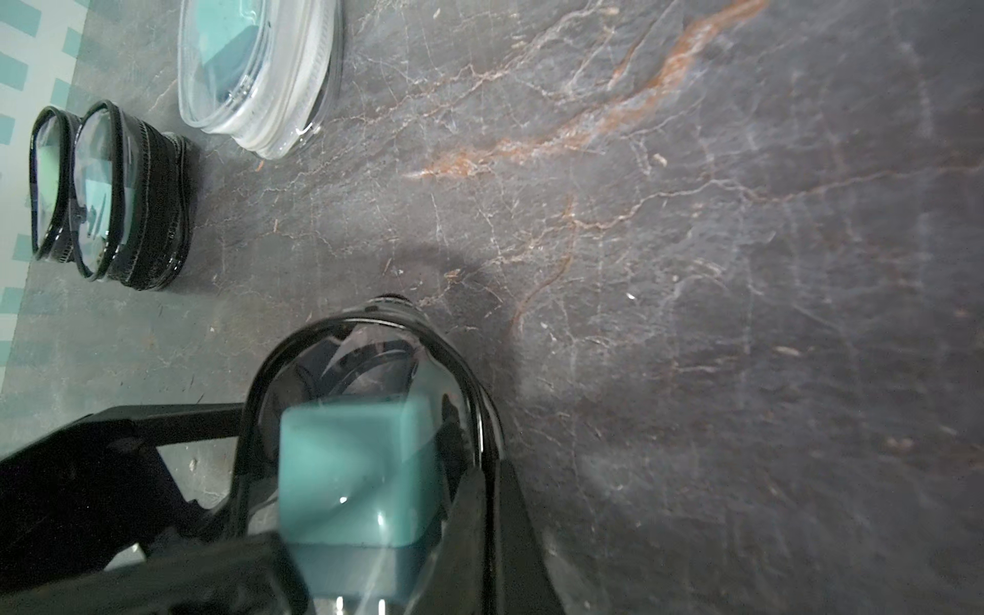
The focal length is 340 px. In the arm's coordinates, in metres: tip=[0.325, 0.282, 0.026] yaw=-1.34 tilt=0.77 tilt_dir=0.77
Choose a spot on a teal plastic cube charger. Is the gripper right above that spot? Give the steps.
Teal plastic cube charger: at (362, 468)
Spot straight below the gripper: (508, 477)
Gap right in the picture ≈ -0.025 m
Gap up in the picture ≈ 0.008 m
Picture right, in the arm's axes = (cos(yaw), sin(yaw)) = (cos(-1.34), sin(-1.34)) = (0.229, -0.973)
Picture up, in the arm's axes = (-sin(yaw), cos(yaw)) = (0.973, 0.229)
Move = gap right * picture right + gap up * picture up = -0.025 * (0.229, -0.973) + 0.008 * (0.973, 0.229) = (0.002, 0.026) m
Target = tip + move = (0.325, 0.282) + (0.002, 0.026) = (0.327, 0.308) m
Distance to move = sqrt(0.002^2 + 0.026^2) = 0.026 m
Lined up (within 0.02 m)? 0.026 >= 0.02, so no
